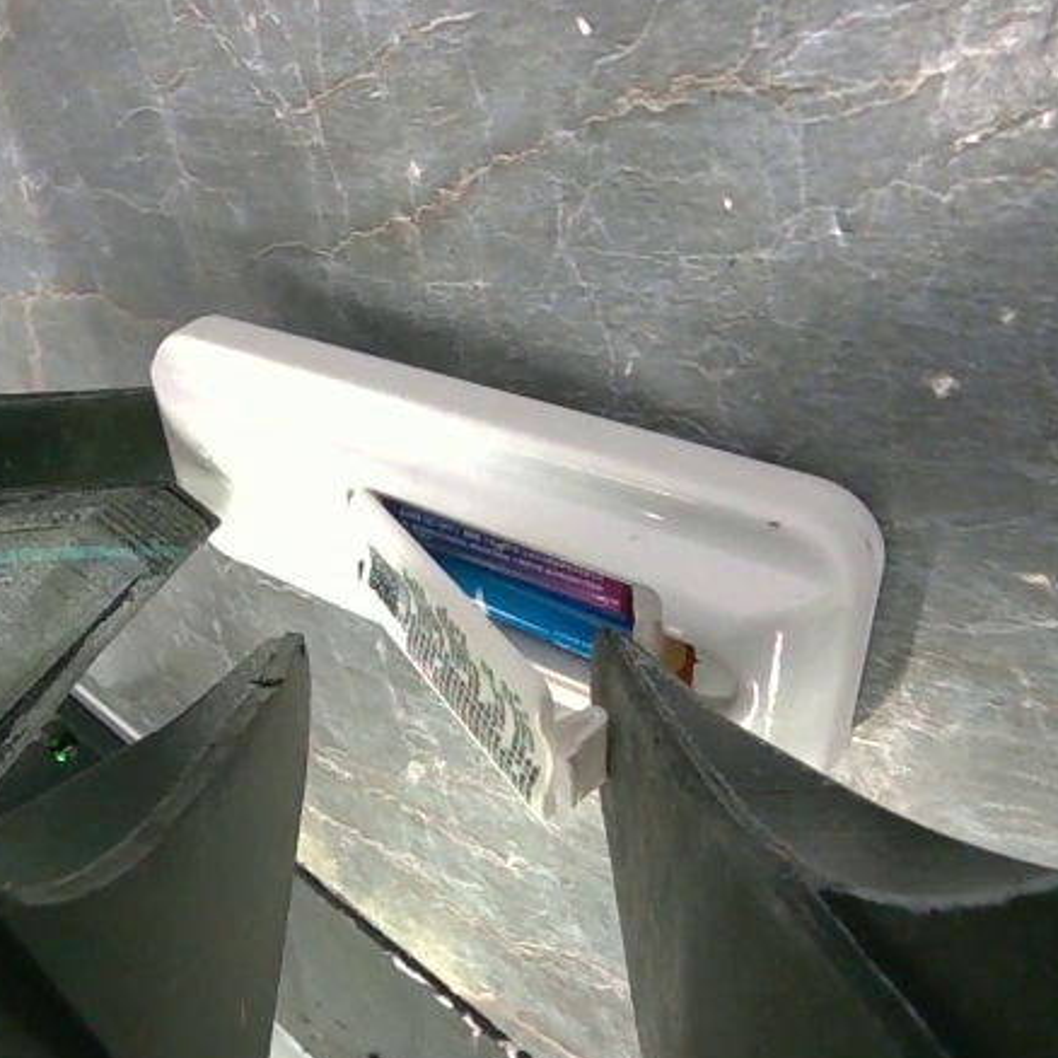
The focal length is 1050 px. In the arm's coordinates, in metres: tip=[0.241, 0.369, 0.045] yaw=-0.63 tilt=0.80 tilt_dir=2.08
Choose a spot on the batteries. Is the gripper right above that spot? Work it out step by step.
Batteries: at (539, 609)
Going straight down, the gripper lands at: (456, 653)
Offset right in the picture ≈ 0.004 m
Offset up in the picture ≈ 0.002 m
Picture right, in the arm's axes = (cos(yaw), sin(yaw)) = (cos(-0.63), sin(-0.63)) = (0.808, -0.589)
Picture up, in the arm's axes = (-sin(yaw), cos(yaw)) = (0.589, 0.808)
Move = offset right * picture right + offset up * picture up = 0.004 * (0.808, -0.589) + 0.002 * (0.589, 0.808) = (0.004, -0.001) m
Target = tip + move = (0.241, 0.369) + (0.004, -0.001) = (0.245, 0.368) m
Length of the move = sqrt(0.004^2 + (-0.001)^2) = 0.004 m
Lined up (within 0.02 m)? 0.004 < 0.02, so yes
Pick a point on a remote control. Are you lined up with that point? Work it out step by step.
Remote control: at (530, 472)
Going straight down, the gripper lands at: (456, 653)
Offset right in the picture ≈ -0.002 m
Offset up in the picture ≈ 0.022 m
Picture right, in the arm's axes = (cos(yaw), sin(yaw)) = (cos(-0.63), sin(-0.63)) = (0.808, -0.589)
Picture up, in the arm's axes = (-sin(yaw), cos(yaw)) = (0.589, 0.808)
Move = offset right * picture right + offset up * picture up = -0.002 * (0.808, -0.589) + 0.022 * (0.589, 0.808) = (0.011, 0.019) m
Target = tip + move = (0.241, 0.369) + (0.011, 0.019) = (0.252, 0.388) m
Length of the move = sqrt(0.011^2 + 0.019^2) = 0.022 m
Lined up (within 0.02 m)? 0.022 >= 0.02, so no
